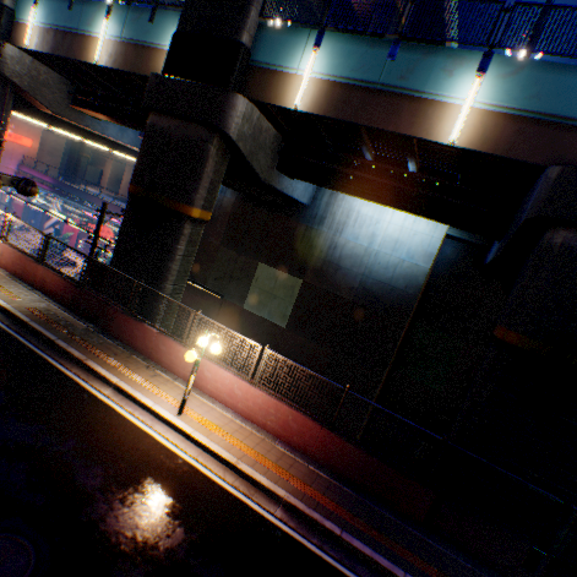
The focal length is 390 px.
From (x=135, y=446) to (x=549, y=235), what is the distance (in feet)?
36.7

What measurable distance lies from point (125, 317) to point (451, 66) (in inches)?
497

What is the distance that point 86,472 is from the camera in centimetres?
759

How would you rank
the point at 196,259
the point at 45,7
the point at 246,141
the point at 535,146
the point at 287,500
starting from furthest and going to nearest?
the point at 196,259, the point at 45,7, the point at 246,141, the point at 535,146, the point at 287,500

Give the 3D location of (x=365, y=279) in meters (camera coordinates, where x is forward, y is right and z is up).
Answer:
(21.22, 4.05, 0.43)

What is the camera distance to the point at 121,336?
1314 cm

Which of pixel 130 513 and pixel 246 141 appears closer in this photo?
pixel 130 513

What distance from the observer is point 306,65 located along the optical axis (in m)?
13.0

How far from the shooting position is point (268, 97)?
1353 centimetres

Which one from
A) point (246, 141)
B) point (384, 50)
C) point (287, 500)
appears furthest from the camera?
point (246, 141)

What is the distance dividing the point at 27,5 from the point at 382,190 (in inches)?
754

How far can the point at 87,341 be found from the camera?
487 inches

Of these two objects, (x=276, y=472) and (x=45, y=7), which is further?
(x=45, y=7)

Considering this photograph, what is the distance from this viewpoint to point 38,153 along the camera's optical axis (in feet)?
178

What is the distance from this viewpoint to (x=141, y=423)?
31.9ft

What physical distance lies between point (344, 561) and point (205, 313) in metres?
18.7

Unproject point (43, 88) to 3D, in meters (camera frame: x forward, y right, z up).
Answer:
(20.26, -13.19, 10.69)

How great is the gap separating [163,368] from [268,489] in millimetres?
5414

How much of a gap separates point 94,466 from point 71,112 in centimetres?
2172

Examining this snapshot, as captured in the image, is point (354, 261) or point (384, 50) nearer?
point (384, 50)

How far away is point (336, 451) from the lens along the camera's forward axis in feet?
34.1

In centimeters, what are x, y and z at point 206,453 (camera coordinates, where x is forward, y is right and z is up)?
(953, -205, -408)

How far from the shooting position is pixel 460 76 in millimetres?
11302
